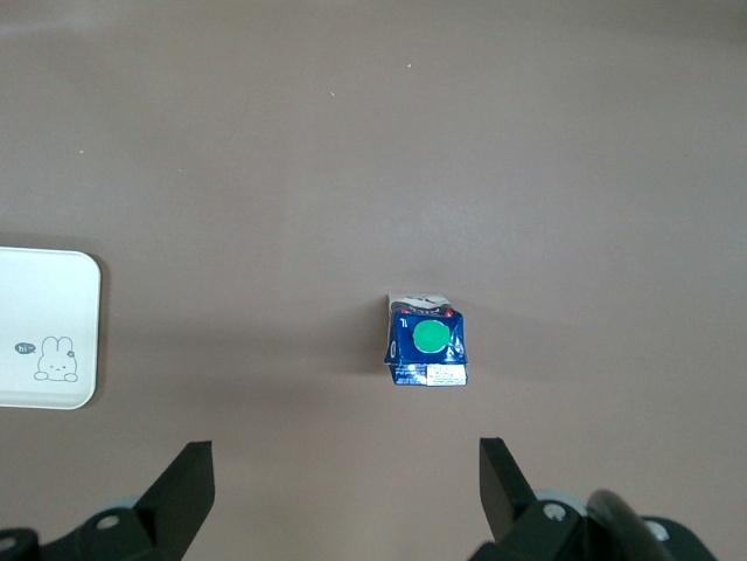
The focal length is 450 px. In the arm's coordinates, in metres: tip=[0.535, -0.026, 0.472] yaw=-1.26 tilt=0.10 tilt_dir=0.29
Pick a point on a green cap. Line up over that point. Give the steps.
Green cap: at (432, 336)
Going straight down, the gripper lands at: (365, 319)
Gap right in the image ≈ 0.068 m
Gap up in the image ≈ 0.003 m
Image right, in the arm's axes = (cos(yaw), sin(yaw)) = (cos(-1.26), sin(-1.26)) = (0.306, -0.952)
Image up, in the arm's axes = (-sin(yaw), cos(yaw)) = (0.952, 0.306)
Move = gap right × image right + gap up × image up = 0.068 × (0.306, -0.952) + 0.003 × (0.952, 0.306) = (0.024, -0.064) m
Target = tip + move = (0.535, -0.026) + (0.024, -0.064) = (0.559, -0.090) m
Length of the move = √(0.024² + (-0.064)²) = 0.068 m
Already lined up (within 0.02 m)? 0.068 ≥ 0.02, so no
